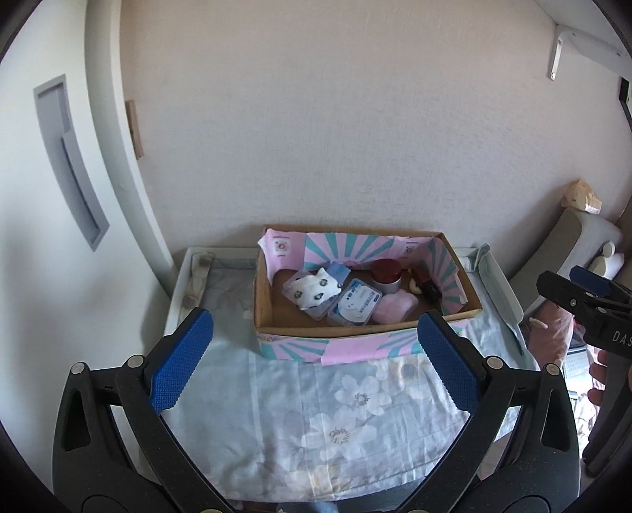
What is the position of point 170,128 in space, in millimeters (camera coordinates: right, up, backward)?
(-186, 174, -243)

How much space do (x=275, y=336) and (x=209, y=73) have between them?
32.0cm

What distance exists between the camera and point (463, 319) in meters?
0.306

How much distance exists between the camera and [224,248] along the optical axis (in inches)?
15.92

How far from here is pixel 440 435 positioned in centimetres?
25.2

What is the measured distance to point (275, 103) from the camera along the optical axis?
9.36 inches

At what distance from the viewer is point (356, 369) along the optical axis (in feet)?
1.086

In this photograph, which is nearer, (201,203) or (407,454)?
(407,454)

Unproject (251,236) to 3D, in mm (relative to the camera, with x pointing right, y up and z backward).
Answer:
(-101, 40, -389)

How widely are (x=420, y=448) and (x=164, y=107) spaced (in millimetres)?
574

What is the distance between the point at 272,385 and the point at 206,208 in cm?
28.0

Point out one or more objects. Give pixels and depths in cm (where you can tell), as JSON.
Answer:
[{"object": "pale floral cloth", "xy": [340, 414], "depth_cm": 28.1}, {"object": "cardboard box", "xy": [265, 311]}, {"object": "blue label", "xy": [357, 306], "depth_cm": 36.3}, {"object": "white patterned sock", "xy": [316, 290], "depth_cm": 34.4}, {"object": "pink cloth roll", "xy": [395, 308], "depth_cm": 35.9}, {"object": "red-lidded tin", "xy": [386, 274], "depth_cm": 38.8}]

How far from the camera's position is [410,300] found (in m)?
0.367

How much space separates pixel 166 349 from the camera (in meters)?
0.071

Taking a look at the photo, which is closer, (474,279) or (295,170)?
(295,170)

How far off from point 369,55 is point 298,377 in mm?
424

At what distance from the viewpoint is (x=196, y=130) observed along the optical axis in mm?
252
